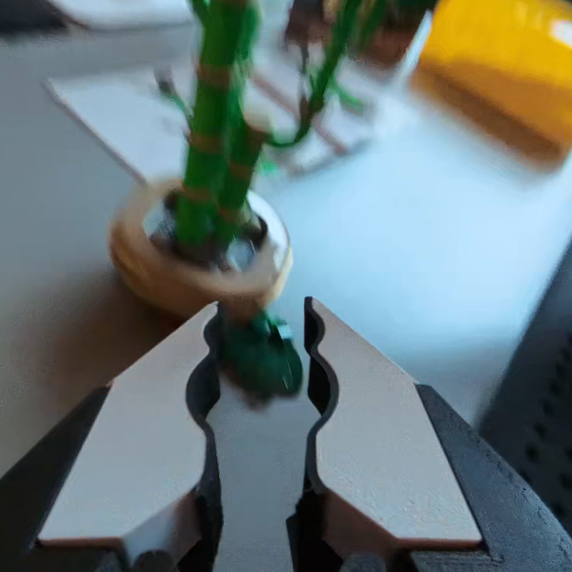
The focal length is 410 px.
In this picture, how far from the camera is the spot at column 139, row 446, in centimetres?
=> 7.5 cm
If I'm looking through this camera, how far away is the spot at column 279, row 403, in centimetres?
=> 23.0 cm
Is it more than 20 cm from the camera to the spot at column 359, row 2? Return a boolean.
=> false
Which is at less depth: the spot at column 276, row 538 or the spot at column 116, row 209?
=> the spot at column 276, row 538
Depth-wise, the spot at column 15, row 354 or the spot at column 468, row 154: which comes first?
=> the spot at column 15, row 354
